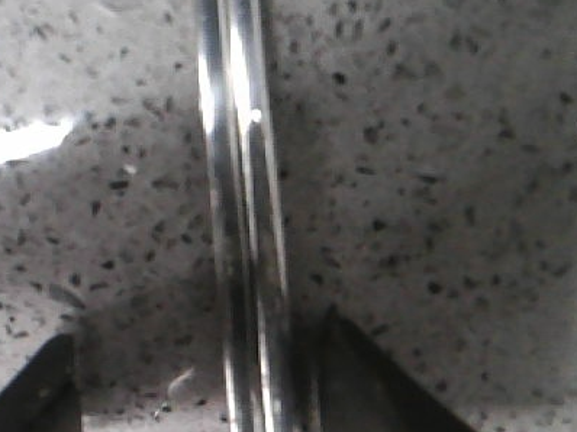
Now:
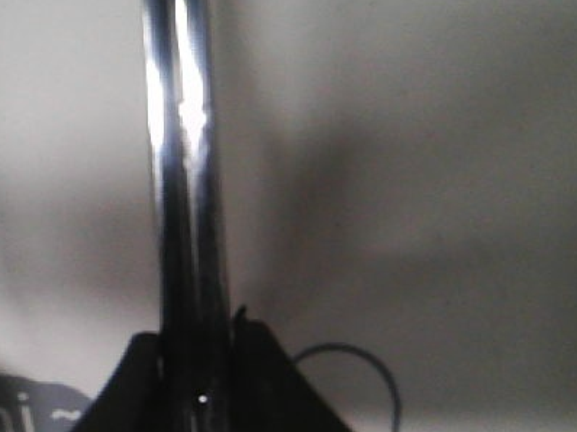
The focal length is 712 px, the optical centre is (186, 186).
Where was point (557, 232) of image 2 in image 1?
out of view
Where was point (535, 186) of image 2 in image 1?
out of view
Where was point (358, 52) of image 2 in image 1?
out of view
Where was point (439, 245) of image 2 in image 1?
out of view
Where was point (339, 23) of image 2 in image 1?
out of view
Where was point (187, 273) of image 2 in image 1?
moved
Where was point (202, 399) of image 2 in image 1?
moved
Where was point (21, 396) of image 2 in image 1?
out of view
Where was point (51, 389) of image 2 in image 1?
out of view
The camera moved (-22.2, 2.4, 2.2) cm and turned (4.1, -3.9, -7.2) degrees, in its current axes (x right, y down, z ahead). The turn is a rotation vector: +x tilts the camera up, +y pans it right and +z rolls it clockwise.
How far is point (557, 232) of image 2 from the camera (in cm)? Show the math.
In image 1: out of view, so can't triangulate
Depth ≈ 12.0 cm
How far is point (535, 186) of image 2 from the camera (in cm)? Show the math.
In image 1: out of view, so can't triangulate
Depth ≈ 11.9 cm
